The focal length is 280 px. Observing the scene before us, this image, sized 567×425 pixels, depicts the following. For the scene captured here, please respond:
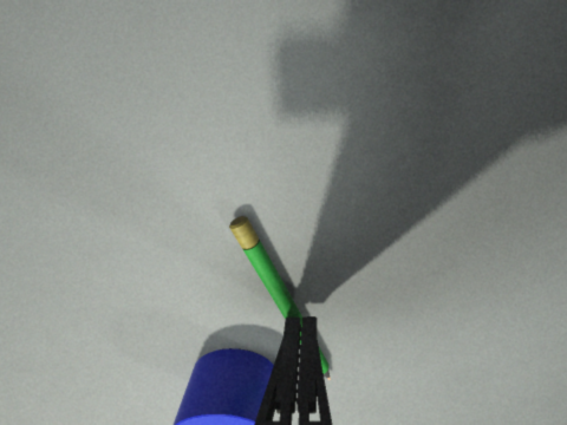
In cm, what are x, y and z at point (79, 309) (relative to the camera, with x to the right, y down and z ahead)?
(-10.4, 5.1, 16.1)

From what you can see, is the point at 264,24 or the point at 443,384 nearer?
the point at 264,24

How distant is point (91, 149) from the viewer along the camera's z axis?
0.371 feet

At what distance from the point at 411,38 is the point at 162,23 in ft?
0.253

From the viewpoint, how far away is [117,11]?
9.0 cm

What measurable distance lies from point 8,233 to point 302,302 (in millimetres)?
135

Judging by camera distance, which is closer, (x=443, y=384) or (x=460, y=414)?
(x=443, y=384)

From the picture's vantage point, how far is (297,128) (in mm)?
101

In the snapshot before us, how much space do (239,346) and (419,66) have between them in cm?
16.8

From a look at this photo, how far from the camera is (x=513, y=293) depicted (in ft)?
0.437

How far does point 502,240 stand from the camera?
0.385 ft

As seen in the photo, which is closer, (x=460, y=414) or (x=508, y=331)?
(x=508, y=331)

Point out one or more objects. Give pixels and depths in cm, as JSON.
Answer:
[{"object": "pen", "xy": [268, 273], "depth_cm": 12.8}, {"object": "cylinder", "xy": [225, 388], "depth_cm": 15.1}]

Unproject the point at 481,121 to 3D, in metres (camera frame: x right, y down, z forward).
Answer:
(0.073, -0.034, 0.093)

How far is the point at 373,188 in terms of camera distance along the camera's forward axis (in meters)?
0.110

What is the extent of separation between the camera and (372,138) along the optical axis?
0.329ft

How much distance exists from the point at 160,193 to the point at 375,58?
0.314 ft

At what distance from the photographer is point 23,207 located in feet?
0.424
